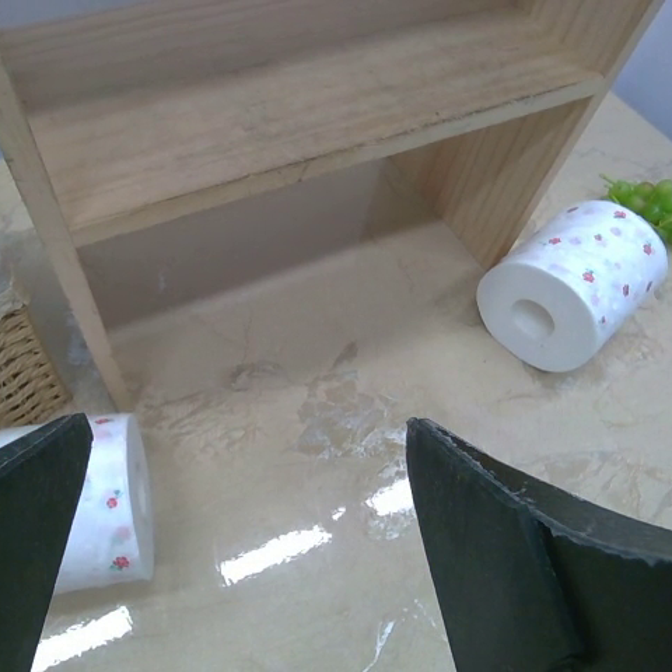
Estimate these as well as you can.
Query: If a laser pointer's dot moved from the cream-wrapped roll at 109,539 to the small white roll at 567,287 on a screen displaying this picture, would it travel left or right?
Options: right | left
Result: right
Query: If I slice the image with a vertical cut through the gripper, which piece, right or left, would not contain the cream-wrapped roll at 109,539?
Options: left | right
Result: right
